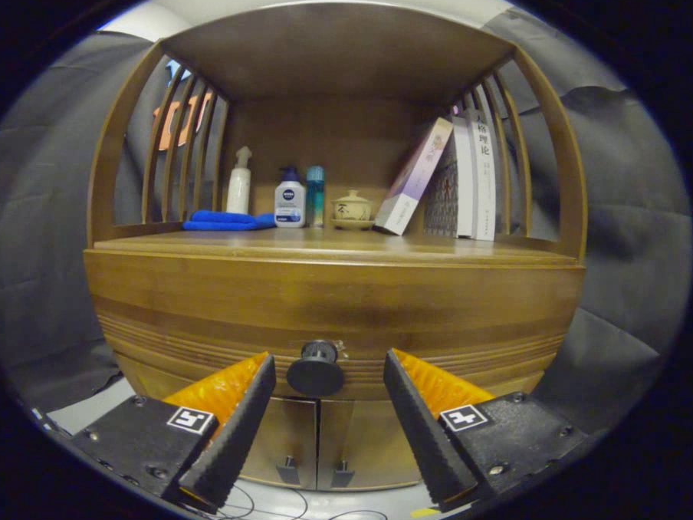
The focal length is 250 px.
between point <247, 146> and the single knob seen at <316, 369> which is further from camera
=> point <247, 146>
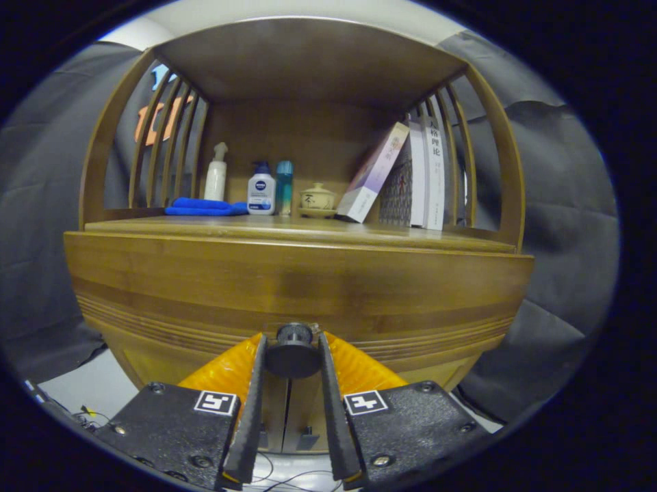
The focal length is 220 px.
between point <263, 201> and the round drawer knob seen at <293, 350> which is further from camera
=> point <263, 201>
